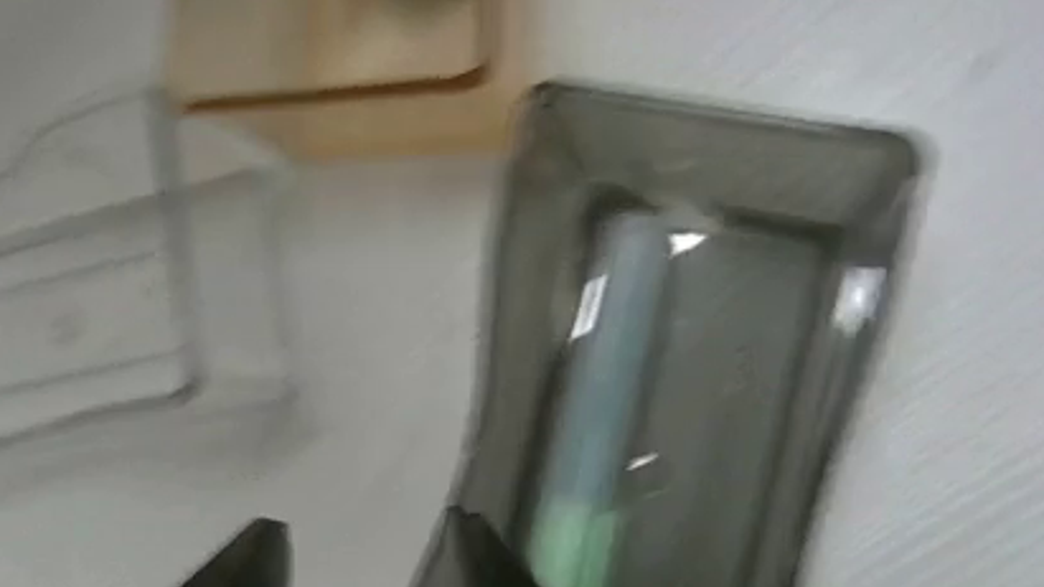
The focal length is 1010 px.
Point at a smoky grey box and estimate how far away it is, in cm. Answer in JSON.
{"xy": [730, 400], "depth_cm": 25.7}
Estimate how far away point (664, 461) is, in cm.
26.1
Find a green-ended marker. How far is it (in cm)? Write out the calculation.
Pixel: (603, 425)
Edge pixels: (558, 407), (638, 423)
Span in pixels = √((638 - 558)² + (423 - 407)²) = 82 px
Physical span ≈ 2.1 cm
Depth = focal length · physical span / span in pixels = 1010 · 2.1 / 82 = 25.9 cm
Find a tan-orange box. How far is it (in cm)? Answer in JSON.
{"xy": [323, 44], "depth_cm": 29.6}
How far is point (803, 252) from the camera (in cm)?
25.3
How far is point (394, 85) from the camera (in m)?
0.223
